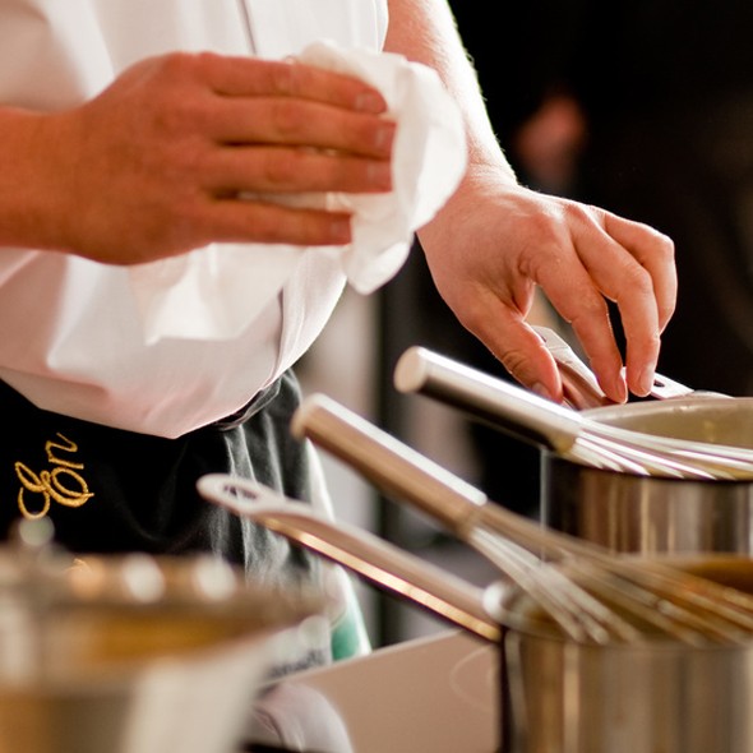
### What is the distance between point (64, 79) and the white kitchen towel seen at (377, 218), measured point to point? No need to be exact.
31 cm

### Distance from point (244, 89) to point (610, 503)? No need to be exact.
30 cm

### Depth estimate for the white kitchen towel, please. No need to be exact.
117 cm

### Check whether the distance from the camera to point (733, 615) exceeds 61 cm.
yes

### What's the camera's distance to point (610, 503)? No need to be exact.
120 cm

### Work out how far point (244, 89) is from the camera's viewpoint. No need to be exact.
112 cm

